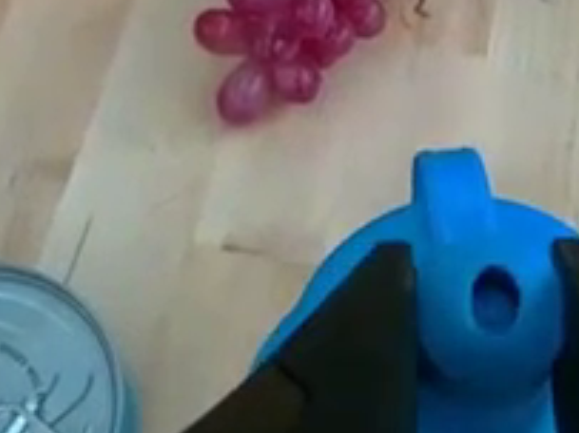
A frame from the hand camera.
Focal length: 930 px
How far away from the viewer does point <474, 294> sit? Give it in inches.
Point <474, 294> is at a depth of 4.0 in.

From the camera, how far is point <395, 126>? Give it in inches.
In camera coordinates, point <395, 126> has a depth of 13.0 in.

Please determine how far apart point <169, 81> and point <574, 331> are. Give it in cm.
Measured point to point, point <169, 81> and point <574, 331> are 26.4 cm apart.

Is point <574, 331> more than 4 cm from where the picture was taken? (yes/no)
Yes

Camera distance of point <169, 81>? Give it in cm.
From the lens, point <169, 81> is about 33.9 cm away.

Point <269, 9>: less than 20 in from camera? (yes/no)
Yes

